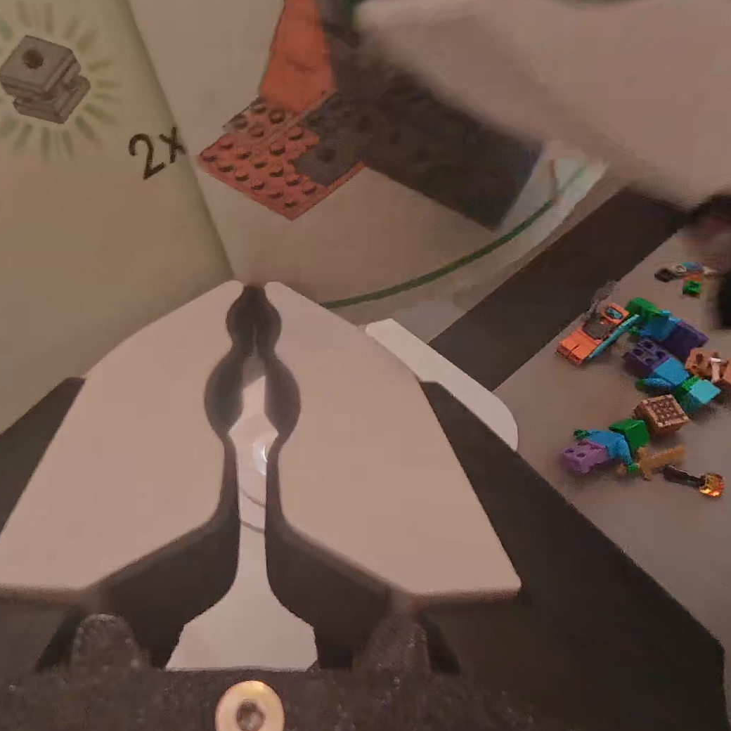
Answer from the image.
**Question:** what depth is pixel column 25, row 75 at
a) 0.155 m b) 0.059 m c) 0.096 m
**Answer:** c

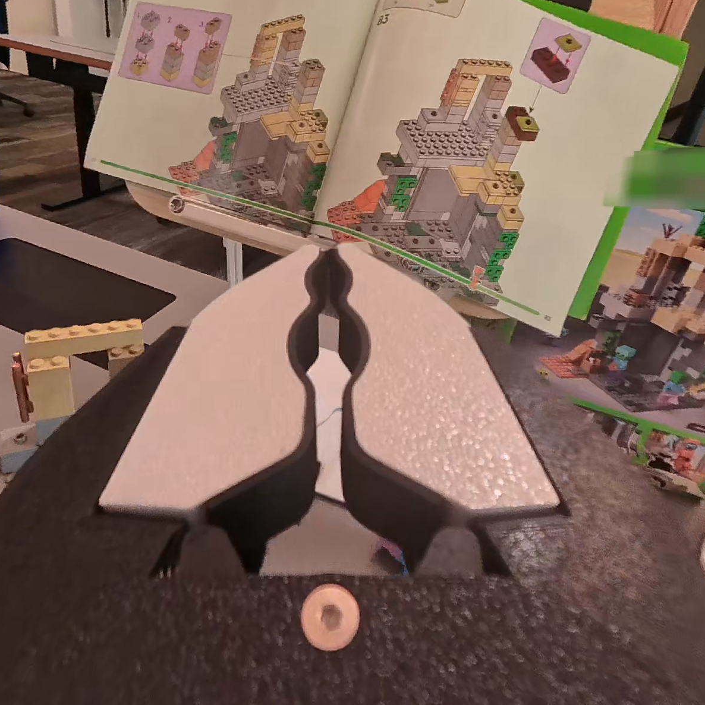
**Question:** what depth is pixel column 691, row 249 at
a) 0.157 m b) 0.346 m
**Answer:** b

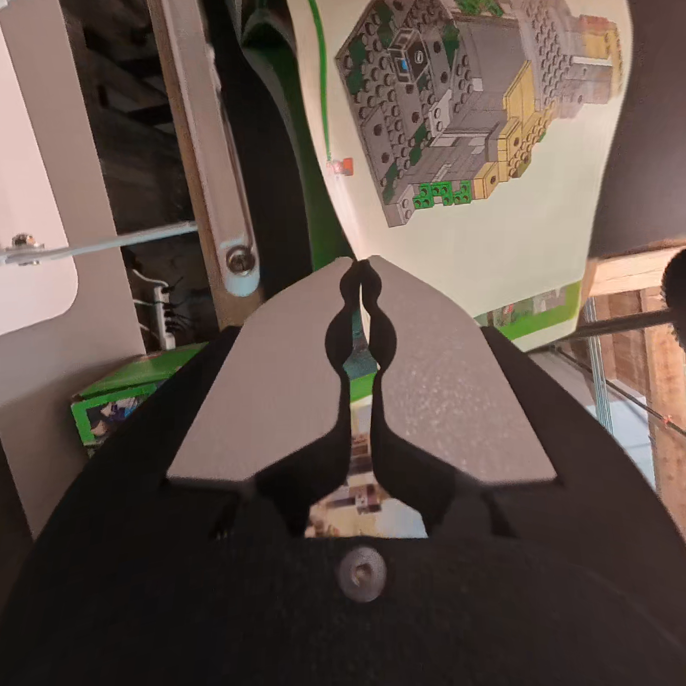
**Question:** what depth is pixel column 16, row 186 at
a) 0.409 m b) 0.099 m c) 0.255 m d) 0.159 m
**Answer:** c

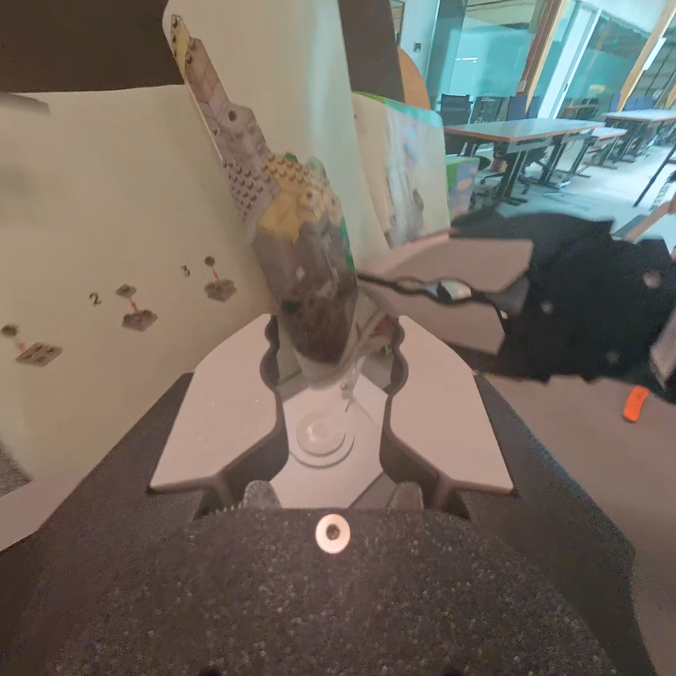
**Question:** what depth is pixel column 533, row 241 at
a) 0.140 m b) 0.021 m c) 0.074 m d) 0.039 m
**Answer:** a

